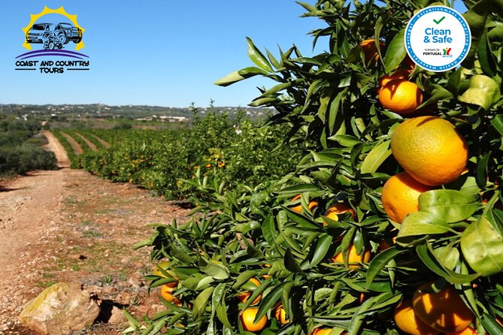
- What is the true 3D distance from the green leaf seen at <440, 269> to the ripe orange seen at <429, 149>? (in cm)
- I'd say 12.1 cm.
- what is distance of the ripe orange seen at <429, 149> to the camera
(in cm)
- About 57.7 cm.
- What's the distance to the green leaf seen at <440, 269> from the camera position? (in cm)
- Estimated at 52.2 cm.
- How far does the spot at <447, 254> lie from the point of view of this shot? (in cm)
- Around 54.8 cm.
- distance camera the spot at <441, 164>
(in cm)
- 57.8 cm from the camera.
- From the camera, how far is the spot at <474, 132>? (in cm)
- The depth is 59.3 cm.
